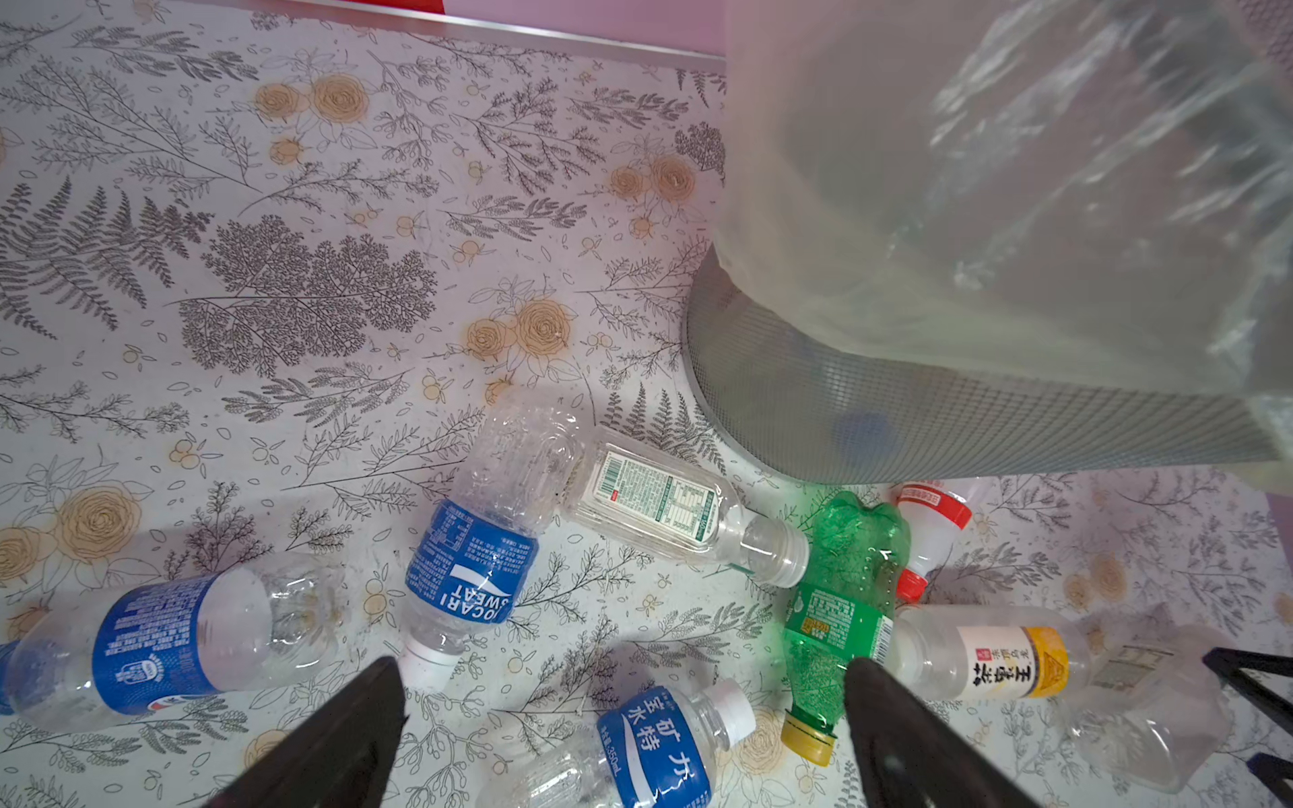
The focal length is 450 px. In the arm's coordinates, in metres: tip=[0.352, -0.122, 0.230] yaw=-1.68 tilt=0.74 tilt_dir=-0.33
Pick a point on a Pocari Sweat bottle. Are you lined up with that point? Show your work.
Pocari Sweat bottle: pixel (478, 548)
Where the gripper would land if it went straight down: (559, 591)
Gap right in the picture ≈ -0.047 m
Gap up in the picture ≈ 0.027 m
Picture right, in the arm's axes = (cos(yaw), sin(yaw)) = (cos(-1.68), sin(-1.68)) = (-0.109, -0.994)
Picture up, in the arm's axes = (-sin(yaw), cos(yaw)) = (0.994, -0.109)
Move = gap right × picture right + gap up × picture up = -0.047 × (-0.109, -0.994) + 0.027 × (0.994, -0.109) = (0.032, 0.044) m
New position = tip + move = (0.352, -0.122) + (0.032, 0.044) = (0.384, -0.078) m
Distance to move = √(0.032² + 0.044²) = 0.054 m
Lined up (within 0.02 m)? 0.054 ≥ 0.02, so no
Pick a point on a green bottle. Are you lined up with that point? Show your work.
Green bottle: pixel (842, 601)
Where the gripper would land if it went straight down: (559, 591)
Gap right in the picture ≈ 0.177 m
Gap up in the picture ≈ -0.006 m
Picture right, in the arm's axes = (cos(yaw), sin(yaw)) = (cos(-1.68), sin(-1.68)) = (-0.109, -0.994)
Picture up, in the arm's axes = (-sin(yaw), cos(yaw)) = (0.994, -0.109)
Move = gap right × picture right + gap up × picture up = 0.177 × (-0.109, -0.994) + (-0.006) × (0.994, -0.109) = (-0.025, -0.175) m
New position = tip + move = (0.352, -0.122) + (-0.025, -0.175) = (0.327, -0.297) m
Distance to move = √((-0.025)² + (-0.175)²) = 0.177 m
Lined up (within 0.02 m)? 0.177 ≥ 0.02, so no
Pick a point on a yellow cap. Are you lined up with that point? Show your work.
Yellow cap: pixel (805, 742)
Where the gripper would land if it went straight down: (559, 591)
Gap right in the picture ≈ 0.153 m
Gap up in the picture ≈ -0.084 m
Picture right, in the arm's axes = (cos(yaw), sin(yaw)) = (cos(-1.68), sin(-1.68)) = (-0.109, -0.994)
Picture up, in the arm's axes = (-sin(yaw), cos(yaw)) = (0.994, -0.109)
Move = gap right × picture right + gap up × picture up = 0.153 × (-0.109, -0.994) + (-0.084) × (0.994, -0.109) = (-0.100, -0.143) m
New position = tip + move = (0.352, -0.122) + (-0.100, -0.143) = (0.252, -0.265) m
Distance to move = √((-0.100)² + (-0.143)²) = 0.174 m
Lined up (within 0.02 m)? 0.174 ≥ 0.02, so no
